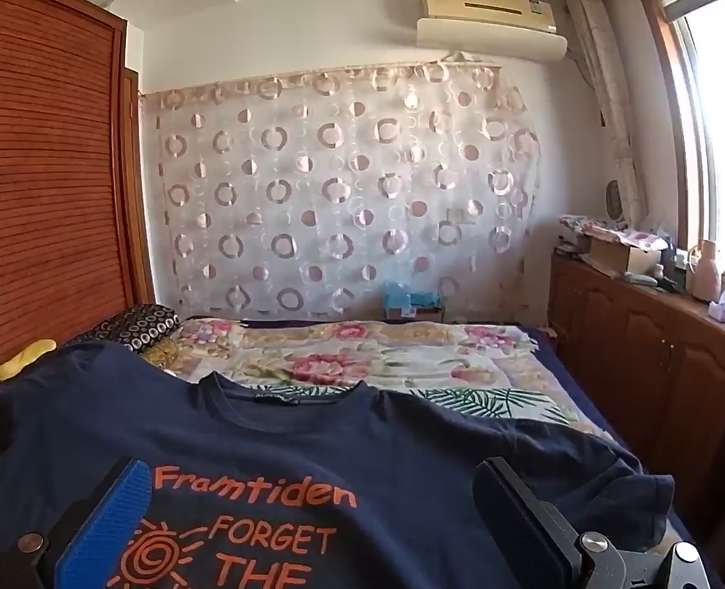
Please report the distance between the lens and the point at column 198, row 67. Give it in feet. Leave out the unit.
6.4
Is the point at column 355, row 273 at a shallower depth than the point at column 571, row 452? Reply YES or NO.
NO
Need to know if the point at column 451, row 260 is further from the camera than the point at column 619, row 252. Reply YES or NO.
YES
